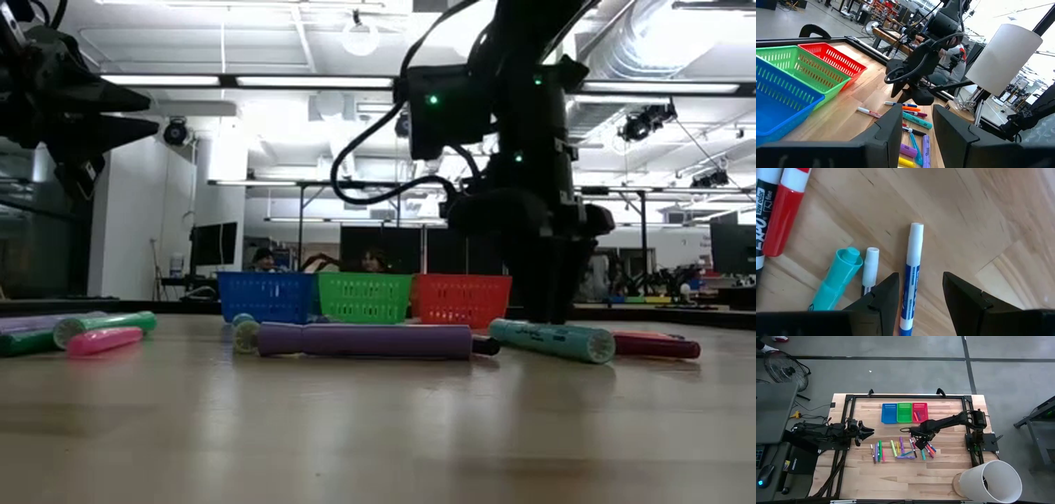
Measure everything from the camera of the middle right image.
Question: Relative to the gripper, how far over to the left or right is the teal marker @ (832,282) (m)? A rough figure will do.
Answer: Left 0.06 m.

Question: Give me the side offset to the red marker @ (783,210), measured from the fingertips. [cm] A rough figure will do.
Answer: Left 8 cm.

